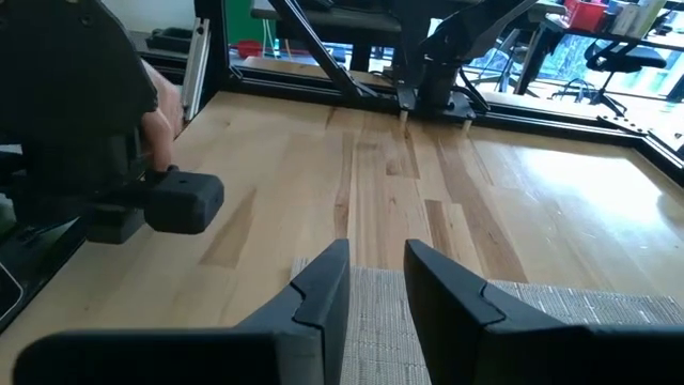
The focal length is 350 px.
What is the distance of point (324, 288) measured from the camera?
7.2cm

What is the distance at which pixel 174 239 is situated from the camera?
1.021 ft

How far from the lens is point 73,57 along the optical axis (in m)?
0.17

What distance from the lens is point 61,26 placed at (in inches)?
6.39

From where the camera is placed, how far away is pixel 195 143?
0.44 metres

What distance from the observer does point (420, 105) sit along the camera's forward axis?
1.872 feet

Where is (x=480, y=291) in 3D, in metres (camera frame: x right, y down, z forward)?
(0.027, 0.020, 0.071)

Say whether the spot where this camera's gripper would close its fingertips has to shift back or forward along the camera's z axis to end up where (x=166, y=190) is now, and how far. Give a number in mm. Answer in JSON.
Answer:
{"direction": "forward", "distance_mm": 119}

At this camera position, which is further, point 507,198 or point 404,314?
point 507,198

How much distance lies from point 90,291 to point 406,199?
0.31 m

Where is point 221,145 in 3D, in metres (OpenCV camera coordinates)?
(-0.162, -0.059, 0.441)

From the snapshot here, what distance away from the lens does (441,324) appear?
0.07 meters

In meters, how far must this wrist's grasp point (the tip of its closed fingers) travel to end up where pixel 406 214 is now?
0.28

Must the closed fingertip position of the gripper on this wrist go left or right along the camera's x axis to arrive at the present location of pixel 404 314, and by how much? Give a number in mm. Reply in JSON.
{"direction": "right", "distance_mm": 31}

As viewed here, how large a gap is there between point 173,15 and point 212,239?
3.42 meters

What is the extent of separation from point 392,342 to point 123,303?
0.20 metres

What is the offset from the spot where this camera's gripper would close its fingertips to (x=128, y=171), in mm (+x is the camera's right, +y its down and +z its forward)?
(-146, -31, 102)

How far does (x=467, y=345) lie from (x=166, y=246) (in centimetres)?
30.2

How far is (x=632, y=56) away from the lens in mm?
2681

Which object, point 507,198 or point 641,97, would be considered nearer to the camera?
point 507,198

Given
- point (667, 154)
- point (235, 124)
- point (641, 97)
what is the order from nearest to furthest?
point (235, 124)
point (667, 154)
point (641, 97)

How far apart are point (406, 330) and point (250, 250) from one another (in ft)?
0.50

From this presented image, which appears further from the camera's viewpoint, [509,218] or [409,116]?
[409,116]

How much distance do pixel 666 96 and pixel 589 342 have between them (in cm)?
447.1

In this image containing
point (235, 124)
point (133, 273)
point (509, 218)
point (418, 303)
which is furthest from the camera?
point (235, 124)

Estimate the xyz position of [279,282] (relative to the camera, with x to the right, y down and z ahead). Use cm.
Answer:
(-5.8, 7.5, 28.8)

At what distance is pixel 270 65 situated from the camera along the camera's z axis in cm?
66.3
